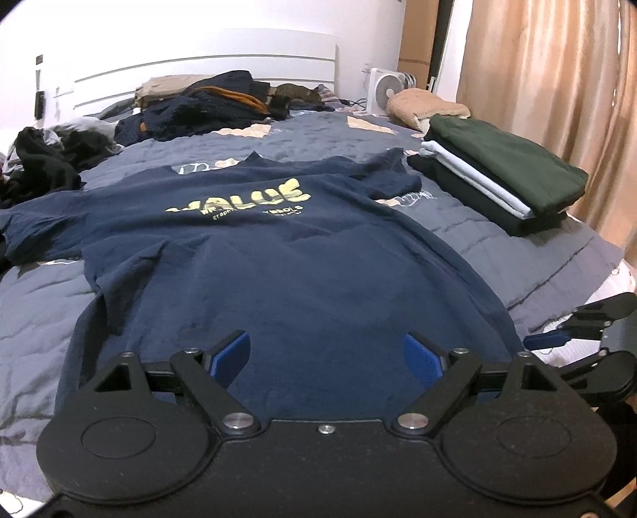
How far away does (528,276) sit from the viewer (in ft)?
1.21

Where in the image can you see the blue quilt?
(40, 318)

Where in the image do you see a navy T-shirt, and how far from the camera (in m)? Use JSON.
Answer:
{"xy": [278, 247], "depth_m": 0.341}

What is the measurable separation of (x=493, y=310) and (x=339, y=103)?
5.732 feet

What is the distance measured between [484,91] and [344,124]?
1002 mm

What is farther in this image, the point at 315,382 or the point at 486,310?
the point at 486,310

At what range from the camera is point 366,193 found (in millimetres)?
493

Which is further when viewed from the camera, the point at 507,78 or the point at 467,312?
the point at 507,78

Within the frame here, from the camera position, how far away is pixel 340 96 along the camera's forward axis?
1928 millimetres

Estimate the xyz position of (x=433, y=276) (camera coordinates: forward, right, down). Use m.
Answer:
(0.325, 0.123, 0.017)

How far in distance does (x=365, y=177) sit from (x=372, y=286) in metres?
0.32

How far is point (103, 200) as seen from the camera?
371mm

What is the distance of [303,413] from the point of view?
20.2 centimetres

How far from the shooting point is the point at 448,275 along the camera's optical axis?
0.33 m

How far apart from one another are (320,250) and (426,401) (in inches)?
11.41

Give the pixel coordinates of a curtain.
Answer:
[557, 80]

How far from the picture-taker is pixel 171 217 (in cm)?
34.8

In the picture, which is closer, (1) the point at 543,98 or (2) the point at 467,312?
(2) the point at 467,312

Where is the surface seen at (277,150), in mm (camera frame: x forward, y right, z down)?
(696, -123, -278)

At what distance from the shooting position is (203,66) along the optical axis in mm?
1386
